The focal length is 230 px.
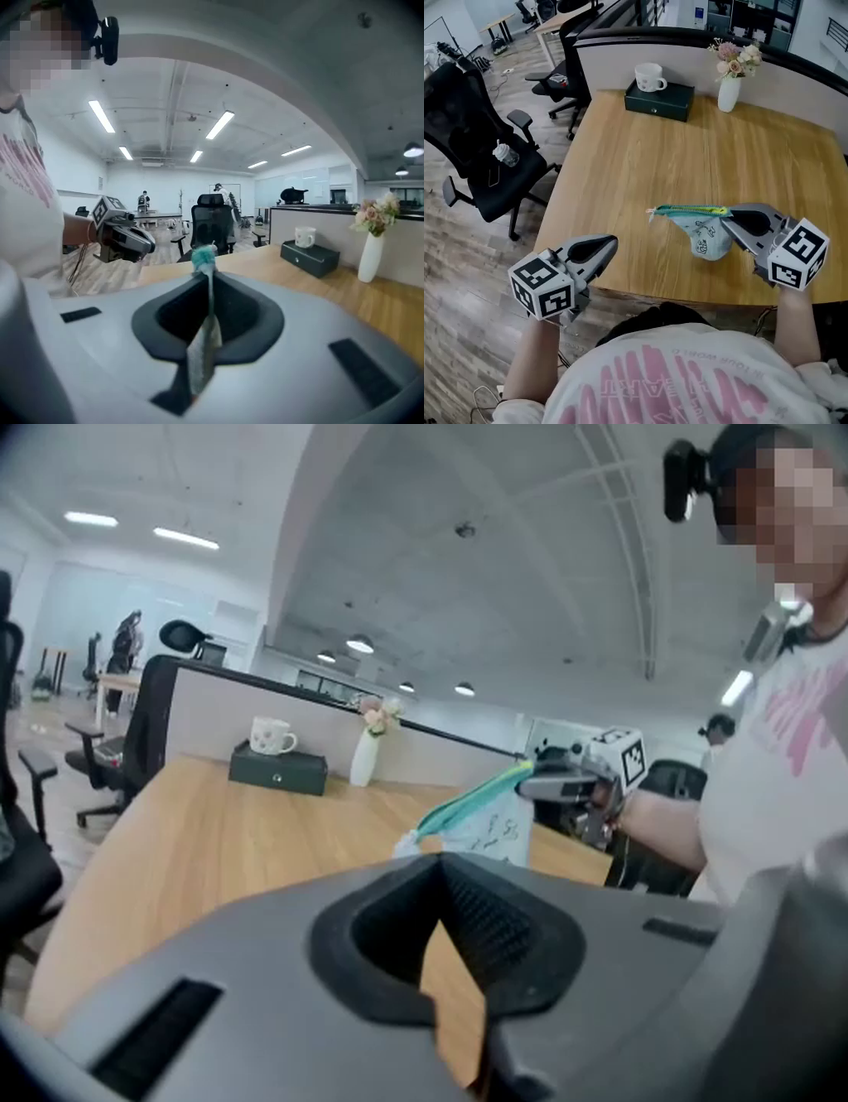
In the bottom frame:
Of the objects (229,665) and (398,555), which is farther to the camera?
(229,665)

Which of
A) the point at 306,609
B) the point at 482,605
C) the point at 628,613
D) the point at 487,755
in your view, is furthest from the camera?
the point at 306,609

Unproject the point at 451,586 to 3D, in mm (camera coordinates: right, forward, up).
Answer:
(395, 2987, 2734)

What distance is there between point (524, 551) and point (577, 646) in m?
2.29

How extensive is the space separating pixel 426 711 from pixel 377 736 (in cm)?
607.3

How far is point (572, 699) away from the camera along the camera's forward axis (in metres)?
4.51

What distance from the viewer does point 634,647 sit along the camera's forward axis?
2.79 metres

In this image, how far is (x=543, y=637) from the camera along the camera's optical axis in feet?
11.66

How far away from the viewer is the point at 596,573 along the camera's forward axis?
182.5cm

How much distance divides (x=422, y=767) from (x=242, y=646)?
4.72m

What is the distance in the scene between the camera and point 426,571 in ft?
9.03

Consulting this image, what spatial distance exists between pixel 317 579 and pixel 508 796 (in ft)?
15.67

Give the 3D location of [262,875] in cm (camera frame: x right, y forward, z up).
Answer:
(-22.2, 27.2, -15.7)

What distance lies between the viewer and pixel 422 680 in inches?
255.00

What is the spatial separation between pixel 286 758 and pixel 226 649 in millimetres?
4719

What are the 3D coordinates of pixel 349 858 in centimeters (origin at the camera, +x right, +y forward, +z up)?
(-12.9, 38.2, -16.8)

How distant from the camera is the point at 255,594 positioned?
3.16 meters

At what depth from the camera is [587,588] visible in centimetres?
212.8

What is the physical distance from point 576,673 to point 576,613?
1.95 m

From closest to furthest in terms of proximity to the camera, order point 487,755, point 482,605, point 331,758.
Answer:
point 331,758, point 487,755, point 482,605

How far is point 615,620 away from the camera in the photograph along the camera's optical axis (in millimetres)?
2432

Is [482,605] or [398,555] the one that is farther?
[482,605]
